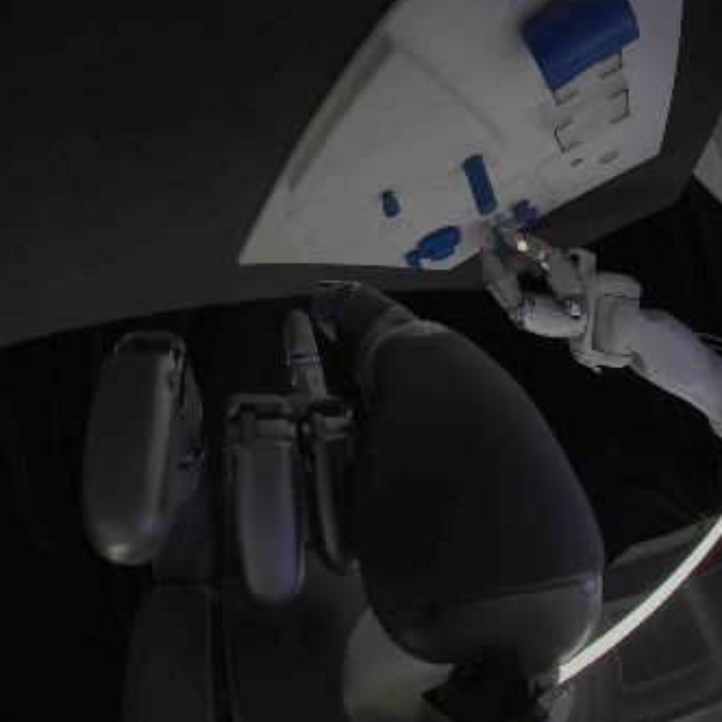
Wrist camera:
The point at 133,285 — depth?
About 9.0 inches.
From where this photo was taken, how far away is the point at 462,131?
About 6.6 inches.
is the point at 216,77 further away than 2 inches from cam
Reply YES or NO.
YES.
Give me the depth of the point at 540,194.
About 12.0 inches.
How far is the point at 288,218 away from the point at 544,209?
About 14.3 inches.
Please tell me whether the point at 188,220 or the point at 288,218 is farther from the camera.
The point at 288,218.
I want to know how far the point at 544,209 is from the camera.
About 14.1 inches.
